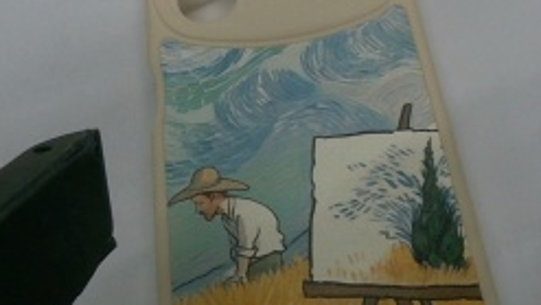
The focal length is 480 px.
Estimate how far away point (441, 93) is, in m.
0.144
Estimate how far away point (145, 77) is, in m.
0.148
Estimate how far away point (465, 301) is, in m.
0.112
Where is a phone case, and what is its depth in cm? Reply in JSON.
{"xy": [323, 273], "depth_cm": 11.6}
